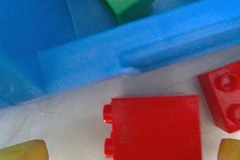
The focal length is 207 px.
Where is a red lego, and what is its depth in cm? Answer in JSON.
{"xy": [152, 132], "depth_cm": 8.9}
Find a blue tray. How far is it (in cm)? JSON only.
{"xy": [176, 41], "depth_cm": 6.7}
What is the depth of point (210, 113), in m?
0.118
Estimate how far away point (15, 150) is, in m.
0.079
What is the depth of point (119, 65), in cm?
6.7
